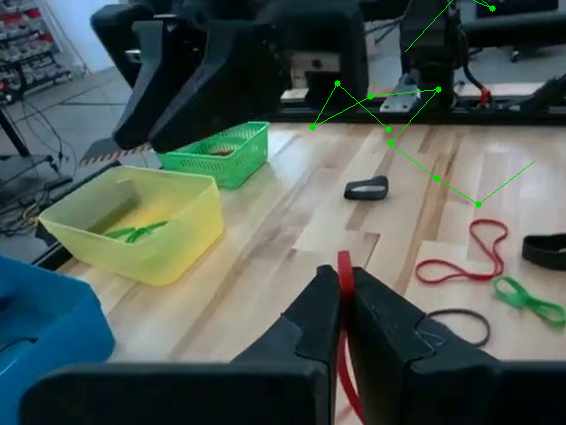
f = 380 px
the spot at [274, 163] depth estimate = 23.3 inches
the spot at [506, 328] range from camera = 11.0 inches
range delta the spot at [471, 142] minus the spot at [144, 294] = 4.5 inches
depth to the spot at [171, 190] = 19.6 inches
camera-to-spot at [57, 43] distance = 218.7 inches
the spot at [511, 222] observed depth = 14.7 inches
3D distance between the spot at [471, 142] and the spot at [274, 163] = 11.3 inches
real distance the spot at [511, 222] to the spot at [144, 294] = 15.1 inches
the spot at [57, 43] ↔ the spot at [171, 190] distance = 249.6 inches
